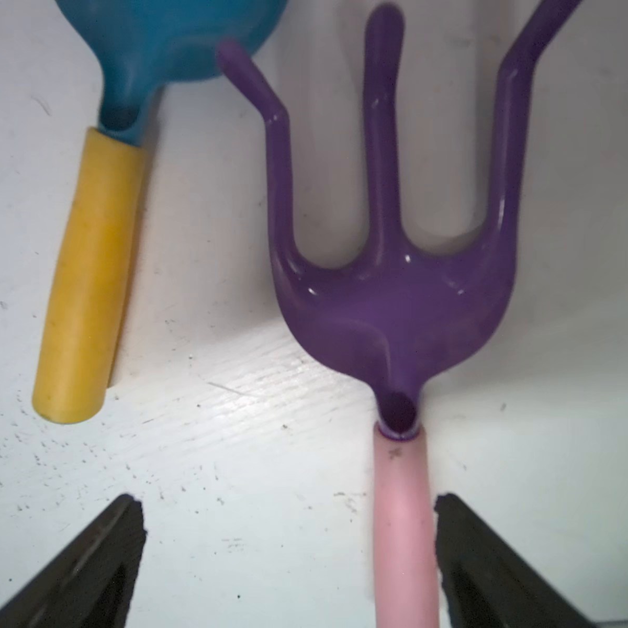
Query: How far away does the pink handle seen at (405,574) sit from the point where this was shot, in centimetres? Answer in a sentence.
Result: Looking through the camera, the pink handle seen at (405,574) is about 12.6 cm away.
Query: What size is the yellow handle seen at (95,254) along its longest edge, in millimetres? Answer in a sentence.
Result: The real-world length of the yellow handle seen at (95,254) comes to approximately 97 mm.
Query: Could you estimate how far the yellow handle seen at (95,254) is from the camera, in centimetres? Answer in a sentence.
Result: In camera coordinates, the yellow handle seen at (95,254) has a depth of 11.2 cm.
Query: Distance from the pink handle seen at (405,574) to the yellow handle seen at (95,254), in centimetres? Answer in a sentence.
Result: The yellow handle seen at (95,254) and the pink handle seen at (405,574) are 14.8 cm apart.
